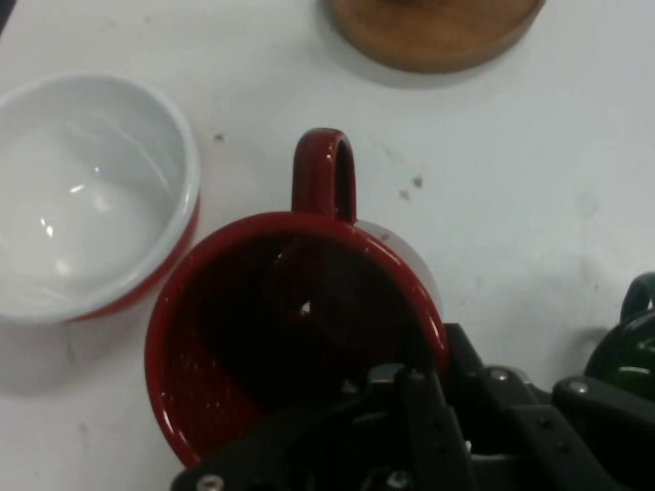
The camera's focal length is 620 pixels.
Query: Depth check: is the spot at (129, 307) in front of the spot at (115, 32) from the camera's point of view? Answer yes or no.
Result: yes
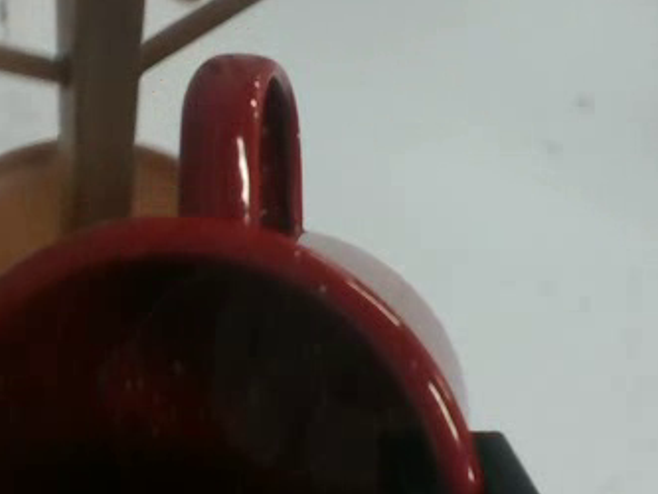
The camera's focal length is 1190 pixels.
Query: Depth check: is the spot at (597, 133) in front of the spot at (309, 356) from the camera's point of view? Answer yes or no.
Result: no
